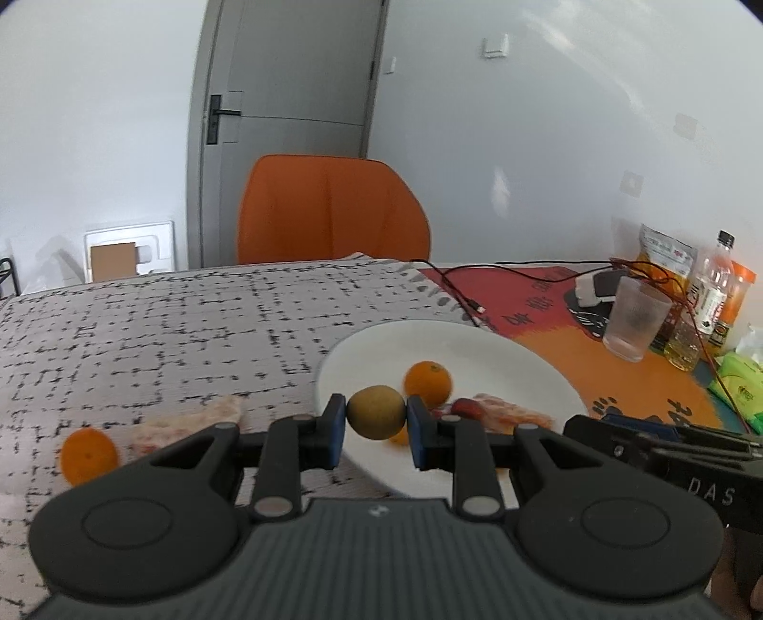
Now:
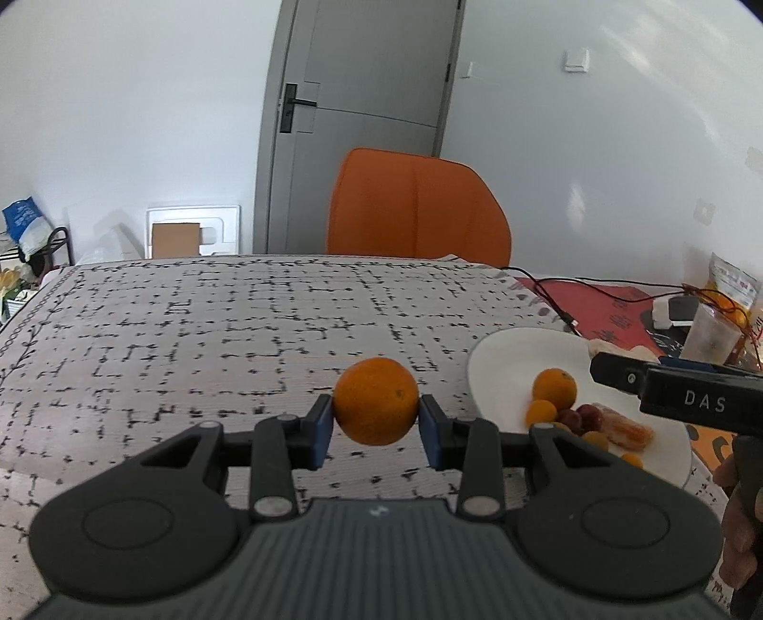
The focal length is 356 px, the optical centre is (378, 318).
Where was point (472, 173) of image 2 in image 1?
[386, 168]
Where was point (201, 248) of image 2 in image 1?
[139, 267]
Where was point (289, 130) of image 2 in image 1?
[215, 141]
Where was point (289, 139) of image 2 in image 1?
[216, 150]
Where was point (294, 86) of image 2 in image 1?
[219, 97]
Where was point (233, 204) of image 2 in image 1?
[166, 221]
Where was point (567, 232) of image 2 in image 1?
[493, 218]
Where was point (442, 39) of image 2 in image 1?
[365, 37]
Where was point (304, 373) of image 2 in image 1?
[178, 383]
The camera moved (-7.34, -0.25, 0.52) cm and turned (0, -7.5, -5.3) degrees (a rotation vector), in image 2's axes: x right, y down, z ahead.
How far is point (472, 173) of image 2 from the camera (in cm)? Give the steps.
In image 1: (386, 168)
Lens distortion: too large to triangulate
Depth ≈ 82.3 cm
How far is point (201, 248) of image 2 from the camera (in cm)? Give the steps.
In image 1: (139, 267)
Lens distortion: too large to triangulate
Depth ≈ 149.1 cm
